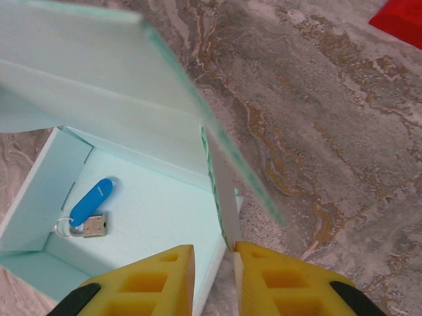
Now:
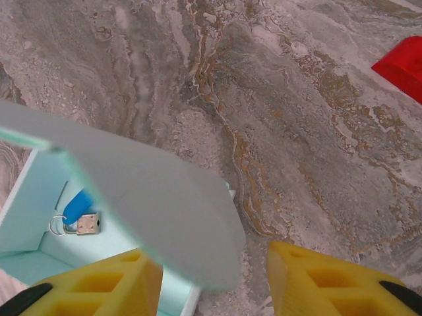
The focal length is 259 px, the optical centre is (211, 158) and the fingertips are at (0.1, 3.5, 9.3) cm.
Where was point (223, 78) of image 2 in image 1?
[227, 53]
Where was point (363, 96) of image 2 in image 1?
[365, 50]
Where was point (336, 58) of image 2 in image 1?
[333, 19]
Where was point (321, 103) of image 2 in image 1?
[325, 62]
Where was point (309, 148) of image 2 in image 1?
[321, 106]
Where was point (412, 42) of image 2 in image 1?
out of view
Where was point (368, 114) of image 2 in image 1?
[373, 66]
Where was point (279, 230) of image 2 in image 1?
[305, 188]
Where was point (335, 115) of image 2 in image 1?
[341, 72]
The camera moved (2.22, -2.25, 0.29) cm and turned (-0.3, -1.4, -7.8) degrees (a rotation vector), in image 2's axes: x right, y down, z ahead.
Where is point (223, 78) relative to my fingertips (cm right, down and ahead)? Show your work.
Match in image 1: (227, 53)
Lens distortion: small
With the camera's turn undone = (227, 53) rotated by (0.3, 1.4, 7.8) degrees = (248, 55)
Disparity in x = 248 - 223 = 25 px
Pixels from centre = 248 - 211 = 37 px
Depth = (focal length * move right - pixels from centre * move ahead) / disparity = (259 * 2.22 - 37 * 0.29) / 25 = (574.98 - 10.73) / 25 = 564.25 / 25 = 22.6 cm
Right of the camera = (x - centre x) * depth / focal length = (223 - 211) * 22.6 / 259 = 1.0 cm
Down from the camera = (y - centre y) * depth / focal length = (78 - 158) * 22.6 / 259 = -7.0 cm
From the fingertips = (right, down, depth) - fingertips = (1.0, -7.0, 22.6) - (0.1, 3.5, 9.3) = (0.9, -10.5, 13.3) cm
Is that point where the fingertips would close? no
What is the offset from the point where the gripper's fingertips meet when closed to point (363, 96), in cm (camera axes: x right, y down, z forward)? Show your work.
Match in image 1: (365, 50)
Lens distortion: small
With the camera's turn undone = (365, 50) rotated by (0.3, 1.4, 7.8) degrees = (388, 69)
Disparity in y = 69 - 96 = -27 px
Pixels from centre = 69 - 158 = -89 px
Depth = (focal length * move down - pixels from centre * move ahead) / disparity = (259 * (-2.25) - (-89) * 0.29) / (-27) = (-582.75 - (-25.81)) / (-27) = -556.94 / (-27) = 20.6 cm
Right of the camera = (x - centre x) * depth / focal length = (363 - 211) * 20.6 / 259 = 12.1 cm
Down from the camera = (y - centre y) * depth / focal length = (96 - 158) * 20.6 / 259 = -4.9 cm
From the fingertips = (right, down, depth) - fingertips = (12.1, -4.9, 20.6) - (0.1, 3.5, 9.3) = (12.0, -8.4, 11.3) cm
Is that point where the fingertips would close? no
